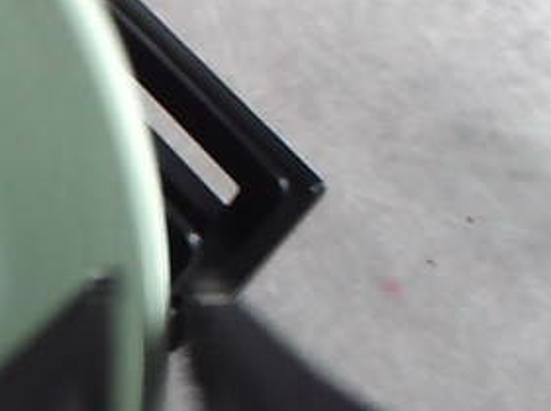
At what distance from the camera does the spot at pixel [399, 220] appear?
Approx. 46.5 centimeters.
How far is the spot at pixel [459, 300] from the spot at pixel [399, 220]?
Approx. 4.8 centimeters.
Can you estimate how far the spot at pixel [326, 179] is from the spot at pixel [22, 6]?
Approx. 33.3 centimeters.
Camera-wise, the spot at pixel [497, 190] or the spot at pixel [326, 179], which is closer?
The spot at pixel [326, 179].
